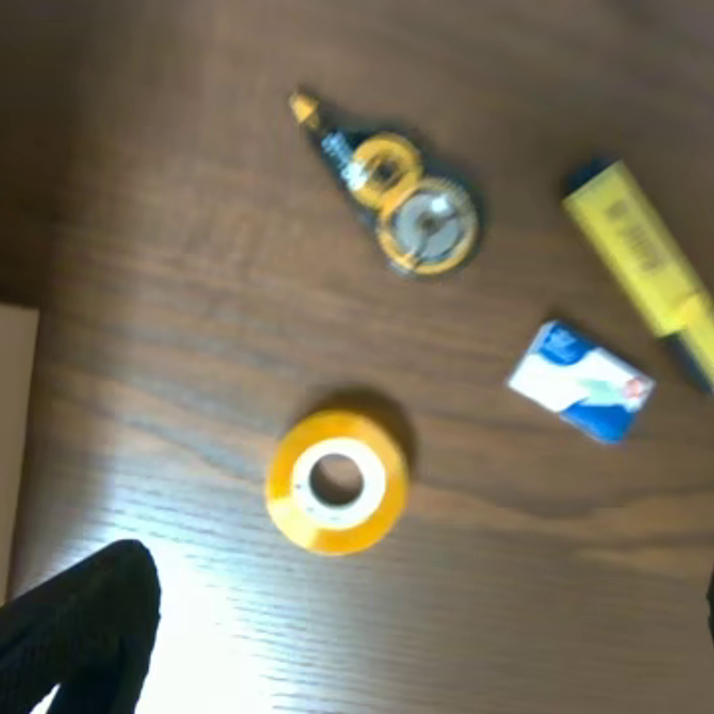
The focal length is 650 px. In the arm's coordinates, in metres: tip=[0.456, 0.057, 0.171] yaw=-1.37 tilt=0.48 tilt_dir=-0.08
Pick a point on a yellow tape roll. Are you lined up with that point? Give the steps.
Yellow tape roll: pixel (334, 482)
Spot straight below the gripper: (368, 453)
Error right in the image ~ -0.014 m
Error up in the image ~ -0.014 m
Image right, in the arm's axes = (cos(yaw), sin(yaw)) = (cos(-1.37), sin(-1.37)) = (0.199, -0.980)
Image up, in the arm's axes = (-sin(yaw), cos(yaw)) = (0.980, 0.199)
Move = error right * image right + error up * image up = -0.014 * (0.199, -0.980) + (-0.014) * (0.980, 0.199) = (-0.017, 0.011) m
New position = tip + move = (0.456, 0.057) + (-0.017, 0.011) = (0.439, 0.068) m
Length of the move = sqrt((-0.017)**2 + 0.011**2) = 0.02025 m
Lined up (within 0.02 m)? 0.02025 >= 0.02, so no
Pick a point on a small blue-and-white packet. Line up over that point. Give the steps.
Small blue-and-white packet: pixel (584, 381)
Spot straight below the gripper: (368, 453)
Error right in the image ~ 0.089 m
Error up in the image ~ 0.029 m
Image right, in the arm's axes = (cos(yaw), sin(yaw)) = (cos(-1.37), sin(-1.37)) = (0.199, -0.980)
Image up, in the arm's axes = (-sin(yaw), cos(yaw)) = (0.980, 0.199)
Move = error right * image right + error up * image up = 0.089 * (0.199, -0.980) + 0.029 * (0.980, 0.199) = (0.046, -0.081) m
New position = tip + move = (0.456, 0.057) + (0.046, -0.081) = (0.502, -0.024) m
Length of the move = sqrt(0.046**2 + (-0.081)**2) = 0.093 m
Lined up before moving (within 0.02 m)? 0.093 >= 0.02, so no
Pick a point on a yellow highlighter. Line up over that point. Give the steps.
Yellow highlighter: pixel (653, 276)
Spot straight below the gripper: (368, 453)
Error right in the image ~ 0.120 m
Error up in the image ~ 0.075 m
Image right, in the arm's axes = (cos(yaw), sin(yaw)) = (cos(-1.37), sin(-1.37)) = (0.199, -0.980)
Image up, in the arm's axes = (-sin(yaw), cos(yaw)) = (0.980, 0.199)
Move = error right * image right + error up * image up = 0.120 * (0.199, -0.980) + 0.075 * (0.980, 0.199) = (0.097, -0.103) m
New position = tip + move = (0.456, 0.057) + (0.097, -0.103) = (0.553, -0.046) m
Length of the move = sqrt(0.097**2 + (-0.103)**2) = 0.141 m
Lined up before moving (within 0.02 m)? 0.141 >= 0.02, so no
